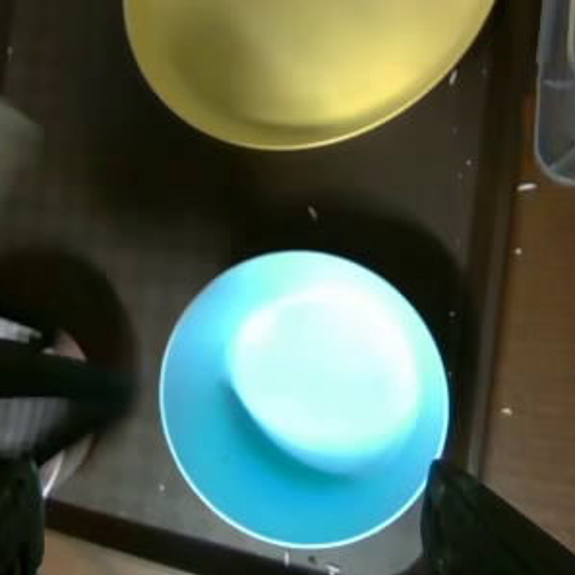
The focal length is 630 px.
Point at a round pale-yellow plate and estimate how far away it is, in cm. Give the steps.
Location: (297, 33)
Endpoints: (130, 43), (469, 43)
Size in pixels = 469 - 130 = 339 px
Physical size: about 16.6 cm
Depth = focal length * physical size / size in pixels = 630 * 16.6 / 339 = 30.8 cm
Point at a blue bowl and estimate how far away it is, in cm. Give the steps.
Location: (304, 508)
Endpoints: (198, 295), (409, 506)
Size in pixels = sqrt((409 - 198)^2 + (506 - 295)^2) = 298 px
Physical size: about 12.7 cm
Depth = focal length * physical size / size in pixels = 630 * 12.7 / 298 = 26.8 cm
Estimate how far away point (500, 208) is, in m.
0.28
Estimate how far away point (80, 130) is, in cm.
35.6
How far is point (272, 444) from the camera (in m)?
0.30
